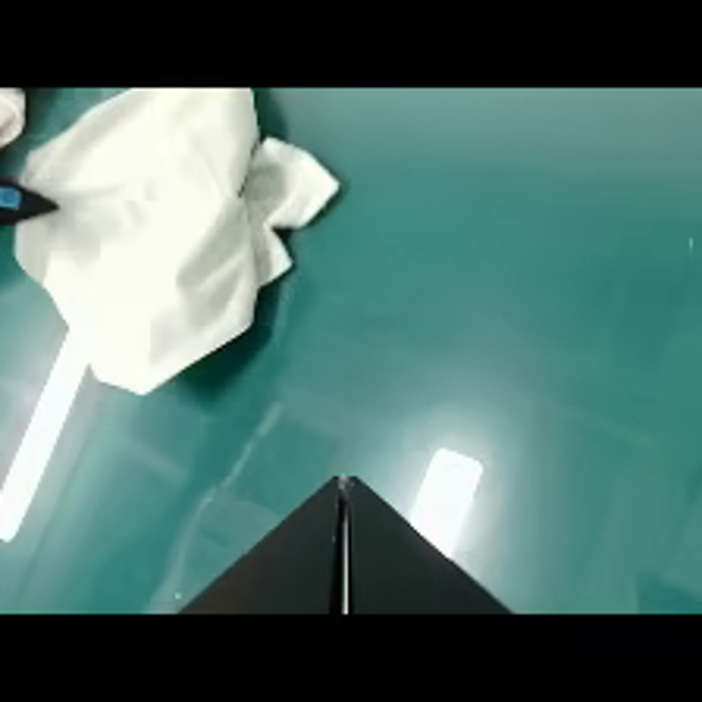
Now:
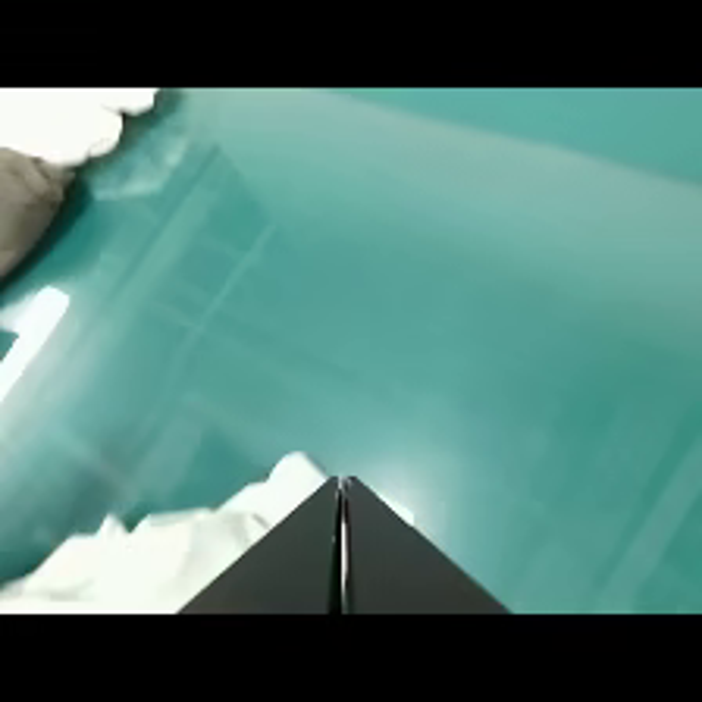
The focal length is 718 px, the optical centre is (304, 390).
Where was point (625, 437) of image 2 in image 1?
[622, 349]
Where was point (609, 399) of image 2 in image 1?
[597, 307]
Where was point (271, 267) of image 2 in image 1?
hidden
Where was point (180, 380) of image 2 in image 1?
hidden
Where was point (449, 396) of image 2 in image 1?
[412, 340]
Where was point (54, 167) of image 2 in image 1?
out of view
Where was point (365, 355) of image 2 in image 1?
[313, 312]
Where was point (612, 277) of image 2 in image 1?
[580, 158]
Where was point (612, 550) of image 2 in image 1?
[626, 489]
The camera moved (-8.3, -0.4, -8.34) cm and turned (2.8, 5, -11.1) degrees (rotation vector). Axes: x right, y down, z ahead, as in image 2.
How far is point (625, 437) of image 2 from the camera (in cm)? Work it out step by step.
Same point in image 1: (622, 349)
Lens distortion: small
Without the rotation = (622, 349) rotated by (-2.8, -5, 11.1) degrees = (549, 439)
Shift in x = 549 − 625 = -76 px
Pixels from centre = 549 − 304 = 245 px
Depth = (focal length × move right − pixels from centre × move ahead) ÷ shift = (718 × (-8.3) − 245 × (-8.34)) ÷ (-76) = (-5959.4 − (-2043.3)) ÷ (-76) = -3916.1 ÷ (-76) = 51.5 cm
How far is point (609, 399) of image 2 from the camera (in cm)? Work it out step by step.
Same point in image 1: (597, 307)
Lens distortion: small
Without the rotation = (597, 307) rotated by (-2.8, -5, 11.1) degrees = (533, 394)
Shift in x = 533 − 609 = -76 px
Pixels from centre = 533 − 304 = 229 px
Depth = (focal length × move right − pixels from centre × move ahead) ÷ shift = (718 × (-8.3) − 229 × (-8.34)) ÷ (-76) = (-5959.4 − (-1909.86)) ÷ (-76) = -4049.54 ÷ (-76) = 53.3 cm
